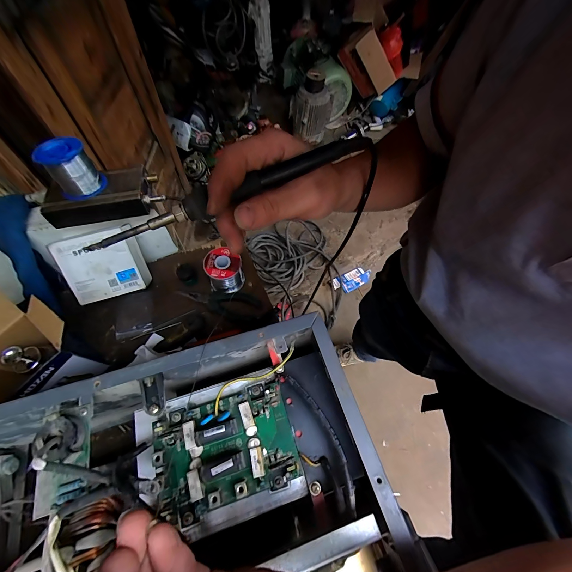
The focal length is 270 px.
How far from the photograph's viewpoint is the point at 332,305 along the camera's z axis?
1266 millimetres

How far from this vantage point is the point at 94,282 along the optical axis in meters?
0.408

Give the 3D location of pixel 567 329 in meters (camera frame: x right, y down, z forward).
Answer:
(0.211, 0.033, 0.200)

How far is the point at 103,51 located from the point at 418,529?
155.6 cm

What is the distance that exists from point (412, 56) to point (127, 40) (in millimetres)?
1151

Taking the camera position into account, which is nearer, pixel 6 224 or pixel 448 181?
pixel 448 181

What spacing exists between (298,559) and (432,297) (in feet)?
0.958

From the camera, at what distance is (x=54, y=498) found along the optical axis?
21.0cm

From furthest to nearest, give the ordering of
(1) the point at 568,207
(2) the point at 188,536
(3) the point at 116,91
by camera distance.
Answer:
(3) the point at 116,91 → (2) the point at 188,536 → (1) the point at 568,207

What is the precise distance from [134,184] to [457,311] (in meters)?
0.462

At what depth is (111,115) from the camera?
577 millimetres

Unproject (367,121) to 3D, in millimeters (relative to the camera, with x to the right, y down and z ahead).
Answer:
(407, -823, 1334)

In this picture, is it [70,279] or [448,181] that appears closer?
[448,181]

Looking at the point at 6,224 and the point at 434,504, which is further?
the point at 434,504

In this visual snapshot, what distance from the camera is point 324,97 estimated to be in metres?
1.113

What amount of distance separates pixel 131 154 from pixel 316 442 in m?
0.777

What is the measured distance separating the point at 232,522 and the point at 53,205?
428mm

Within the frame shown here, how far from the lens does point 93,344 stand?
1.370ft

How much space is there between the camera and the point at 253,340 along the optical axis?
0.259m

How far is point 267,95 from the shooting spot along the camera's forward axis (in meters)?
1.122

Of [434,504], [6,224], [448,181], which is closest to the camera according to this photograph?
[448,181]

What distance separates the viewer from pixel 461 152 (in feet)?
0.788

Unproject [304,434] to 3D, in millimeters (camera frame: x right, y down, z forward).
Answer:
(18, 142, 254)
